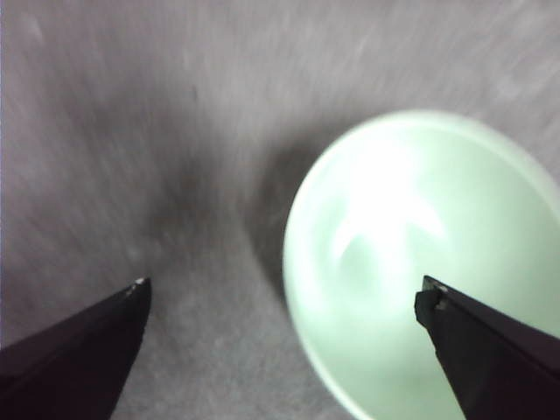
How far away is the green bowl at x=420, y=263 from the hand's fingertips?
5.2 in
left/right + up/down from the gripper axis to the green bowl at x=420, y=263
3.1 in right, then 1.6 in down
